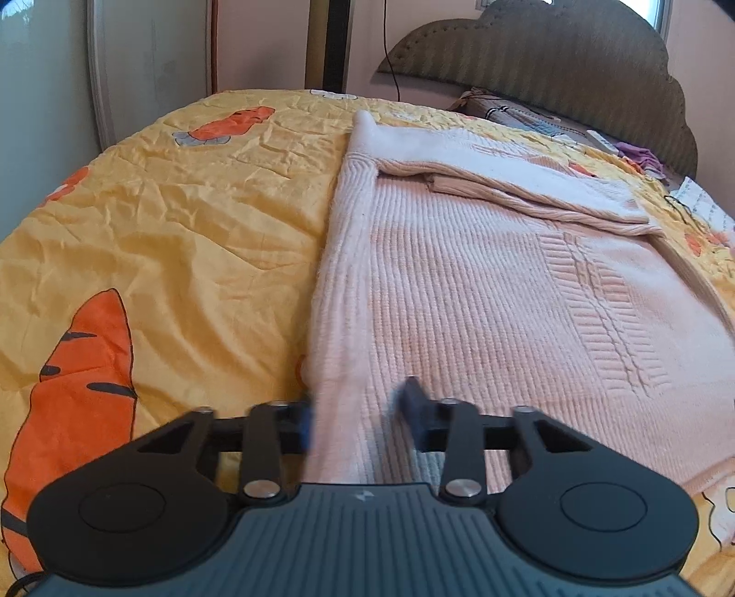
**Question:** Taking the pale pink knitted sweater at (482, 284) as the closer one, how much farther is the padded headboard at (551, 73), in cm? Round it. Answer in a sentence.
**Answer:** Depth-wise, the padded headboard at (551, 73) exceeds the pale pink knitted sweater at (482, 284) by 90 cm.

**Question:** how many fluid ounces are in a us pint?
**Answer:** 16 us fluid ounces

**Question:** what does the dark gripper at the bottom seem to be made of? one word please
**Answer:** plastic

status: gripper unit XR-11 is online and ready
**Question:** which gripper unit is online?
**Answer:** unit XR-11

**Question:** Distance of pixel (299, 185) from the lens, in cm? Round it. Answer in a sentence.
**Answer:** Along the camera's viewing axis, pixel (299, 185) is 30 cm out.

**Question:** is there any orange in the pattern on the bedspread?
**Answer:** yes, there is

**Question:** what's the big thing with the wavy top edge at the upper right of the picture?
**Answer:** it's a greyish-brown headboard.

